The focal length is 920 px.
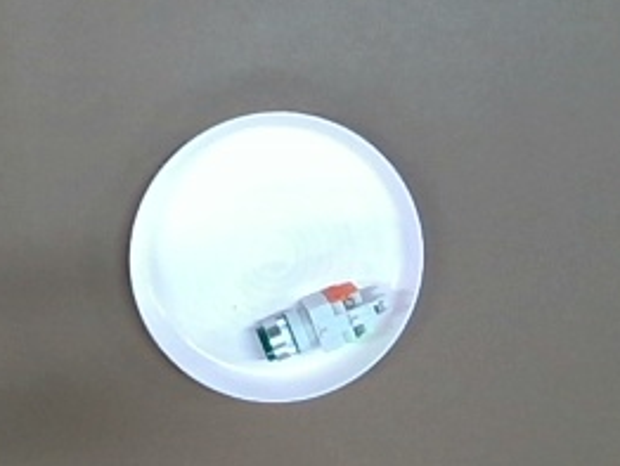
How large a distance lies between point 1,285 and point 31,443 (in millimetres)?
109

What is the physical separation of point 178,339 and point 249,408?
0.068 meters

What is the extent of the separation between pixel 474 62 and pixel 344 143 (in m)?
0.097

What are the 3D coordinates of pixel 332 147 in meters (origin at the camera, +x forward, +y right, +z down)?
(0.585, 0.012, -0.053)

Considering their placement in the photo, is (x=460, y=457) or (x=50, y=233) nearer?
(x=50, y=233)

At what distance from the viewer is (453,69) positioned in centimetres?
60.0

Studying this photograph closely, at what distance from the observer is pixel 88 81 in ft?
1.861

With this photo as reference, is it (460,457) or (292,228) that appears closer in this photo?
(292,228)

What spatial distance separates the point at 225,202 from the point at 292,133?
0.196 ft

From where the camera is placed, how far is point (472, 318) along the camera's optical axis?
0.620 meters

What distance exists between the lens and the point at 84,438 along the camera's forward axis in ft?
1.943

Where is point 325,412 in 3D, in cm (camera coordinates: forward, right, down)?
(61.4, 0.9, 11.9)

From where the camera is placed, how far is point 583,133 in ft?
2.024

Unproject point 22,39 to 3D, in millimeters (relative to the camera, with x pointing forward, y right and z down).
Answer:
(558, -180, -122)

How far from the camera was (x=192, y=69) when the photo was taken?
576mm

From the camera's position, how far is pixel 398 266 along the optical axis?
0.600 m

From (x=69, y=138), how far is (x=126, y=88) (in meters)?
0.048

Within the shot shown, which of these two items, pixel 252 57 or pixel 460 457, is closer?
pixel 252 57

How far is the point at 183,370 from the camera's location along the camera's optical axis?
58.0cm

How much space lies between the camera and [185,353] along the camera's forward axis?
0.585 m

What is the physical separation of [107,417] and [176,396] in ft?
0.157
